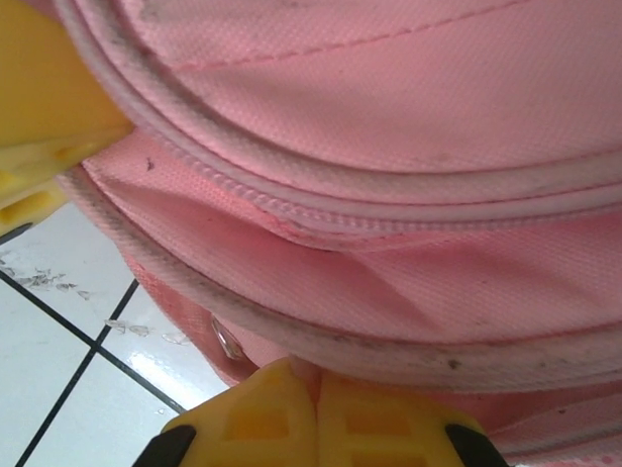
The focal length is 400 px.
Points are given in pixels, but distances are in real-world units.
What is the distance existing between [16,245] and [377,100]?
0.751ft

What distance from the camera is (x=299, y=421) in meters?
0.064

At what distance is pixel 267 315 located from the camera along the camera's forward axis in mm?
73

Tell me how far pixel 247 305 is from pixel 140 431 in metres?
0.172

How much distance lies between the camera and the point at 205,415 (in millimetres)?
66

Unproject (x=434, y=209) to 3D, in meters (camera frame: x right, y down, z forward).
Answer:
(0.020, -0.004, 0.064)

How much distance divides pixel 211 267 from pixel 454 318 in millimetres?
44

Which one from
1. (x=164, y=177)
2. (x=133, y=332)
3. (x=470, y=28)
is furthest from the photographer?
(x=133, y=332)

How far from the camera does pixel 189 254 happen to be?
0.251 feet

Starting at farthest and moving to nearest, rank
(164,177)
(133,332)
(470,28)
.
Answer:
(133,332), (164,177), (470,28)

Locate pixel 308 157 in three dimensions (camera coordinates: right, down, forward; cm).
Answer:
(0.0, -1.3, 6.6)

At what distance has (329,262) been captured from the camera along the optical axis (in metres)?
0.073

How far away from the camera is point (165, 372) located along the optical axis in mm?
201

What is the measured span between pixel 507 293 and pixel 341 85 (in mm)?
43

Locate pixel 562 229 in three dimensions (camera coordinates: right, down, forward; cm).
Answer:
(4.0, -0.1, 6.3)

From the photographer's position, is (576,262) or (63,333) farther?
(63,333)

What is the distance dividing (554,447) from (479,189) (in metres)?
0.054

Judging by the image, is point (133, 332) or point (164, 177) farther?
point (133, 332)

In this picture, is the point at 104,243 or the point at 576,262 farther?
the point at 104,243

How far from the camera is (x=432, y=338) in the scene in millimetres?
67

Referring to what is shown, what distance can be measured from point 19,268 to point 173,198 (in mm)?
189

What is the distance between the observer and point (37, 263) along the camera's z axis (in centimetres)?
21.2

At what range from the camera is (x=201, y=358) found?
0.655 ft
